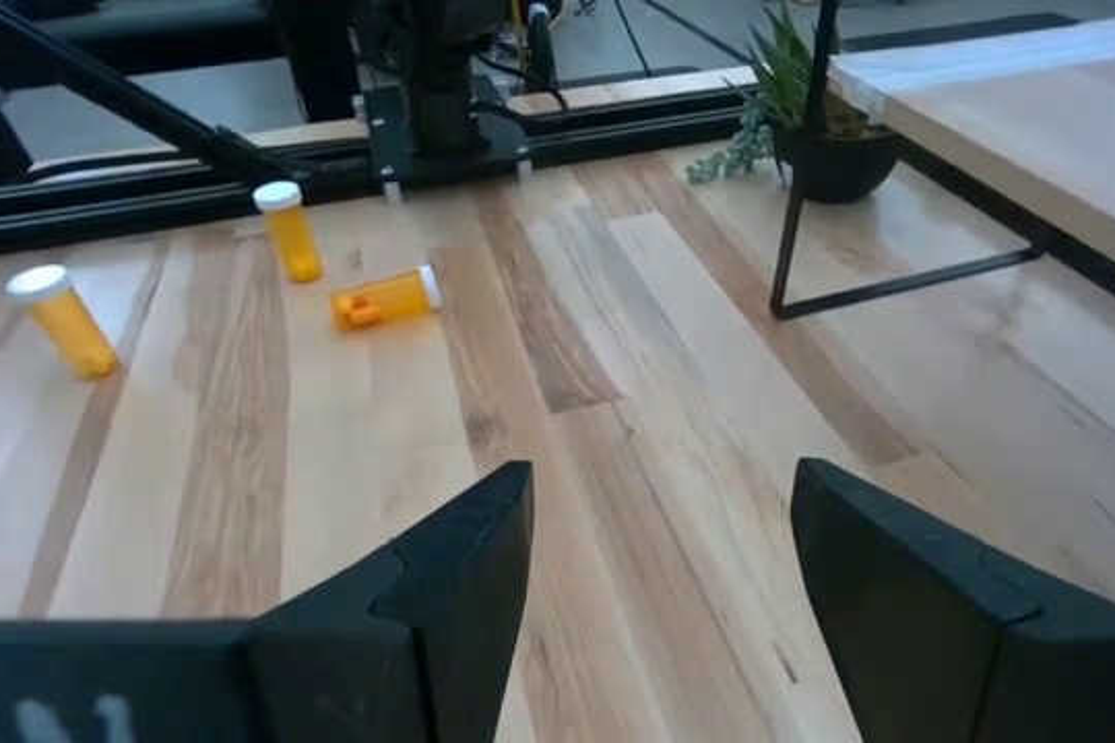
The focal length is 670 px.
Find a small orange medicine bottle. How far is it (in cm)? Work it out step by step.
Location: (275, 197)
Edges: (272, 182), (306, 282)
Size in the image = sqrt((306 - 272)^2 + (282 - 182)^2) = 106 px
True size ≈ 6.6 cm
Distance = focal length * true size / size in the image = 670 * 6.6 / 106 = 41.7 cm
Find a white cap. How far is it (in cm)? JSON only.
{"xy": [38, 285], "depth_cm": 34.3}
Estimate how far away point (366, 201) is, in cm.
53.7
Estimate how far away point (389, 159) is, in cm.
53.2
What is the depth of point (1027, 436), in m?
0.329
